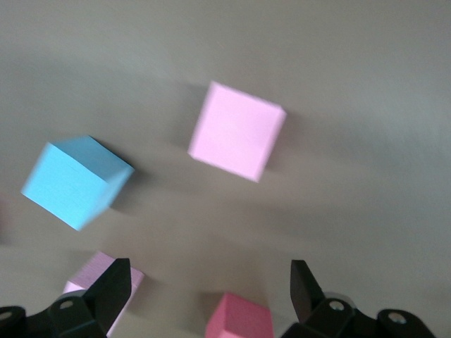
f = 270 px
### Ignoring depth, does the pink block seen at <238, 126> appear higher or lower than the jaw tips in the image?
The pink block seen at <238, 126> is higher in the image.

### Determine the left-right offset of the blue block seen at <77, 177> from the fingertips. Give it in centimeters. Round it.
It's 12 cm left.

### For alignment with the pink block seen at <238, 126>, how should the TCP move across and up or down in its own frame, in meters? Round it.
The alignment correction needed for the pink block seen at <238, 126> in the gripper's frame is 0.02 m right and 0.09 m up.

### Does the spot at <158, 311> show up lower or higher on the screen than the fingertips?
In the shot, the spot at <158, 311> appears lower than the fingertips.

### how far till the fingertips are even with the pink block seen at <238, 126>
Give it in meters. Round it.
The pink block seen at <238, 126> is 0.07 m ahead.

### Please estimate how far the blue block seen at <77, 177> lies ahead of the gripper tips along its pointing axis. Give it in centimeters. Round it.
Approx. 8 cm.

